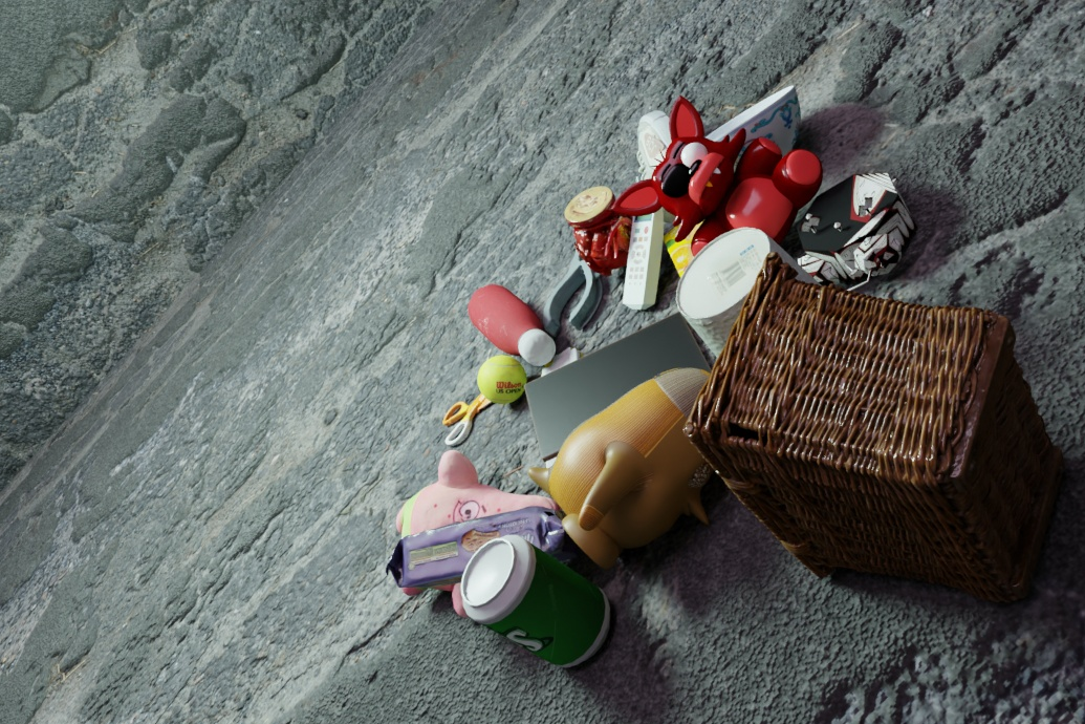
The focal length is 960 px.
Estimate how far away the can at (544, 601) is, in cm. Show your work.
Edge pixels: (469, 561), (603, 645)
Physical span ≈ 15.3 cm
Span in the image = √((603 - 469)² + (645 - 561)²) = 158 px
Depth = focal length × physical span / span in the image = 960 × 15.3 / 158 = 93.0 cm
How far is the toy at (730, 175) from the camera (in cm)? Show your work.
Edge pixels: (661, 115), (813, 197)
Physical span ≈ 19.4 cm
Span in the image = √((813 - 661)² + (197 - 115)²) = 173 px
Depth = focal length × physical span / span in the image = 960 × 19.4 / 173 = 107.7 cm
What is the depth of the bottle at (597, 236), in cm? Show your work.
Edge pixels: (588, 188), (622, 269)
Physical span ≈ 11.6 cm
Span in the image = √((622 - 588)² + (269 - 188)²) = 88 px
Depth = focal length × physical span / span in the image = 960 × 11.6 / 88 = 126.5 cm
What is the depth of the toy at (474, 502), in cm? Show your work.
Edge pixels: (550, 498), (454, 611)
Physical span ≈ 17.2 cm
Span in the image = √((550 - 454)² + (611 - 498)²) = 148 px
Depth = focal length × physical span / span in the image = 960 × 17.2 / 148 = 111.6 cm
